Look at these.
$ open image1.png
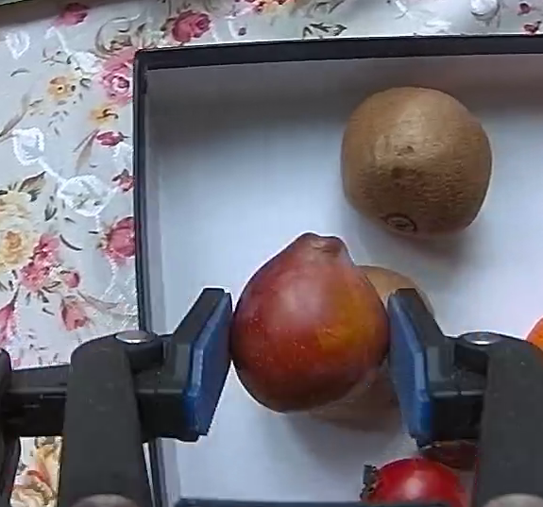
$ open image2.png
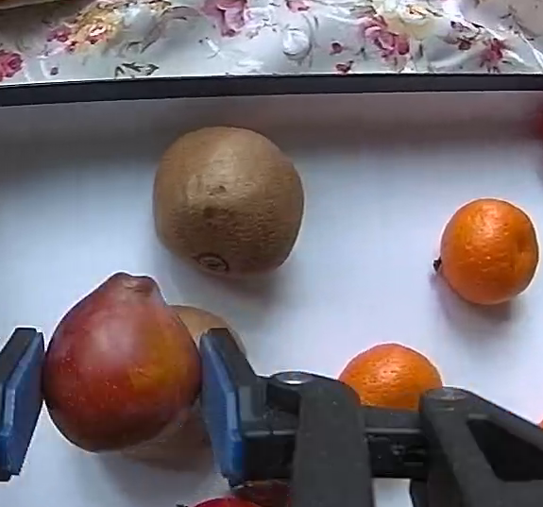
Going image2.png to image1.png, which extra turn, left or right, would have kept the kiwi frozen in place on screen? right
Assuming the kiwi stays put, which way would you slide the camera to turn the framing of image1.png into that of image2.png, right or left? right
